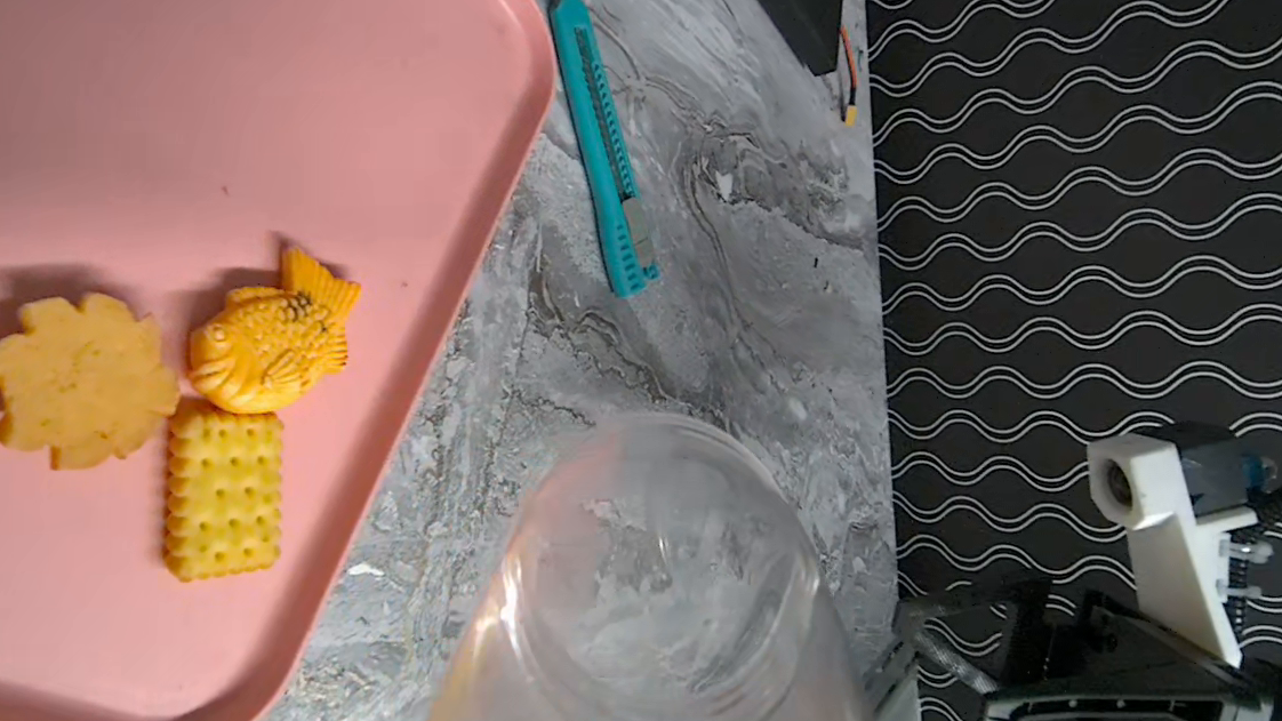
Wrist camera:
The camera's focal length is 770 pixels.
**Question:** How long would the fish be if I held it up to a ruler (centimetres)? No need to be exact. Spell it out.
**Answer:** Six centimetres

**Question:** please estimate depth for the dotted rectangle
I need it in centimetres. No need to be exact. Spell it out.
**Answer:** Twenty-three centimetres

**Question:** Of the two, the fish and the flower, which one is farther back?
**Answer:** The fish

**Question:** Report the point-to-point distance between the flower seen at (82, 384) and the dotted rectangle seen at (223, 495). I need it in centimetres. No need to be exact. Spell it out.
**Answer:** Five centimetres

